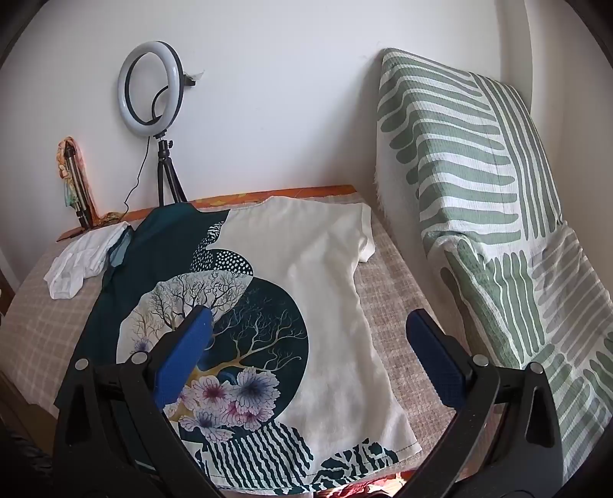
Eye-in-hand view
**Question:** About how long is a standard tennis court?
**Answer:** A standard tennis court is about 23.8 metres (78 feet) long.

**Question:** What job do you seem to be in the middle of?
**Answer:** Probably handling or folding a shirt

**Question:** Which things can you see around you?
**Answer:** Printed shirt, ring light, tripod, white cloth, green and white patterned fabric, checked cover, gripper fingers

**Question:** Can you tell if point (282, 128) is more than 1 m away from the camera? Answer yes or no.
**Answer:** No.

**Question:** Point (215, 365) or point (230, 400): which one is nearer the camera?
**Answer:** Point (230, 400) is nearer.

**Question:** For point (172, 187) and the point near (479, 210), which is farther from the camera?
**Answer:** It's point (172, 187).

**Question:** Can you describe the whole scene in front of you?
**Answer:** A white and dark green shirt printed with a tree and flowers is spread out on a beige checked surface, with a small bundle of white cloth beside it. Behind it a ring light stands on a black tripod against a white wall, and a green and white patterned fabric is draped on the right. Two dark gripper fingers with blue pads reach in from the bottom.

